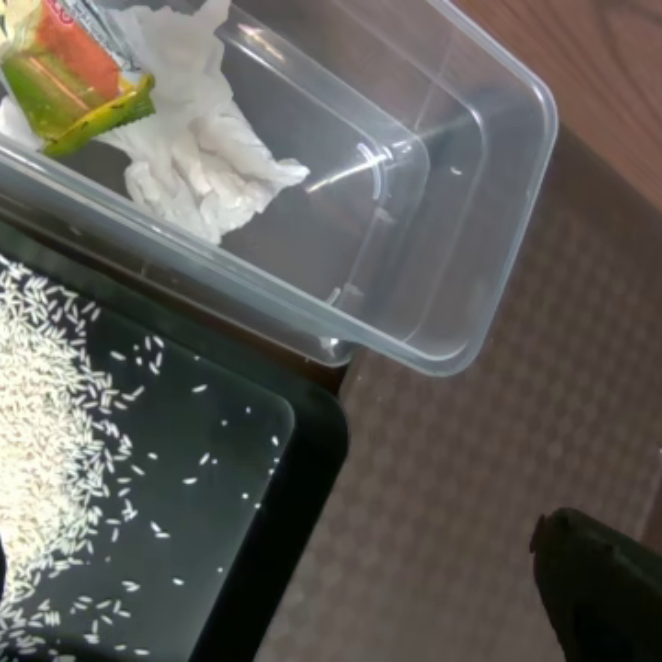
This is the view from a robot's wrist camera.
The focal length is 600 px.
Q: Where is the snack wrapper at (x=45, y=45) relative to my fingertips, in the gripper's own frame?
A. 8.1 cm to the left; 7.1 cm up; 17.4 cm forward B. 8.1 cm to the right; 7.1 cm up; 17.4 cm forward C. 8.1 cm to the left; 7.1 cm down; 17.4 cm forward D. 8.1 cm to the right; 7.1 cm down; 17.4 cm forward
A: A
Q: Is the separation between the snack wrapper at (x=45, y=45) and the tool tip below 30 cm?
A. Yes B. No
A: A
